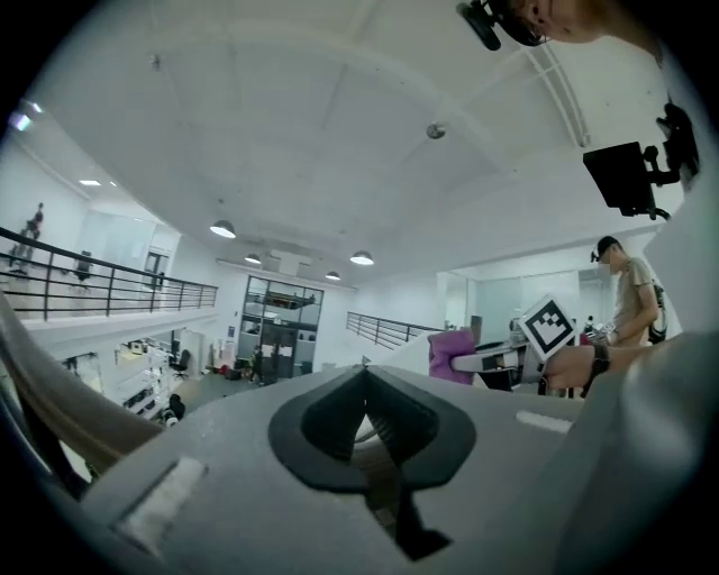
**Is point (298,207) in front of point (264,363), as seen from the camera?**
yes

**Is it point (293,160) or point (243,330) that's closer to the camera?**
point (293,160)

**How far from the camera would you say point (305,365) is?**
7.21 metres

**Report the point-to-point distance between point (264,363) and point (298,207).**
6.64 metres

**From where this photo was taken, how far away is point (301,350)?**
7.27 metres

